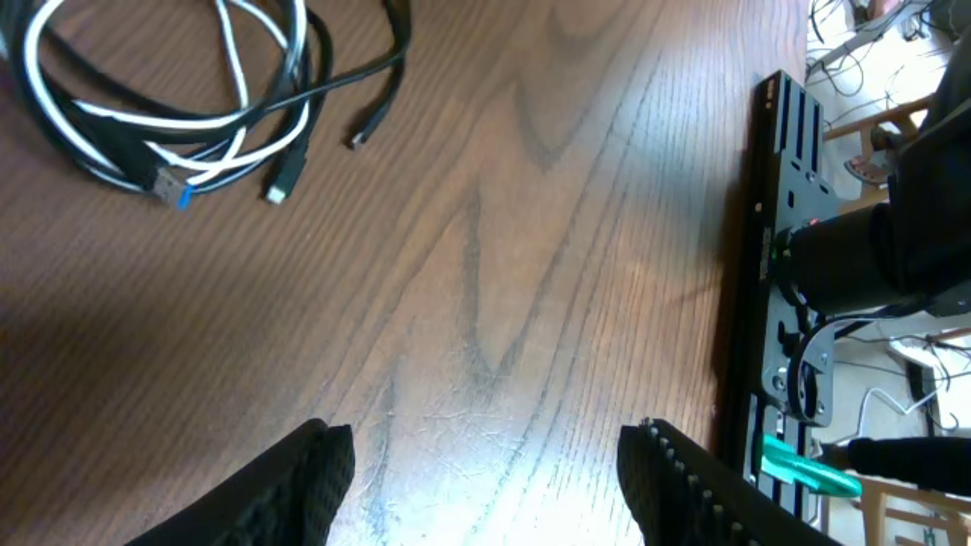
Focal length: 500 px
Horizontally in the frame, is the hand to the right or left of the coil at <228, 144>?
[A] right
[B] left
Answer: A
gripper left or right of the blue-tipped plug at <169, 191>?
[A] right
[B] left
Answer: A
